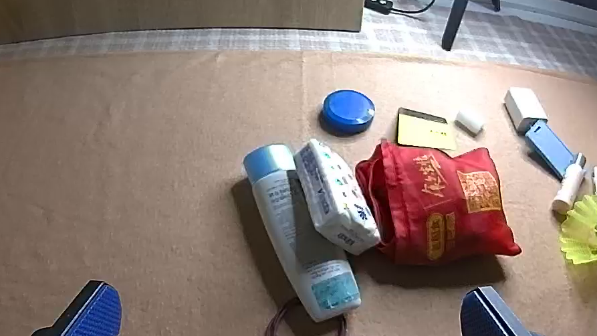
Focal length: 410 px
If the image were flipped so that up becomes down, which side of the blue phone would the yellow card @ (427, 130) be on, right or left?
left
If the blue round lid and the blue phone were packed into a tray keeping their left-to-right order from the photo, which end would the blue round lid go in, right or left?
left
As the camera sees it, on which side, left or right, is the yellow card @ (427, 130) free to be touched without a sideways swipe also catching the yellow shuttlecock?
left
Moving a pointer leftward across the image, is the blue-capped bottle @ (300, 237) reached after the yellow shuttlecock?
yes
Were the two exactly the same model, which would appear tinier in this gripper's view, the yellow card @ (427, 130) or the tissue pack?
the yellow card
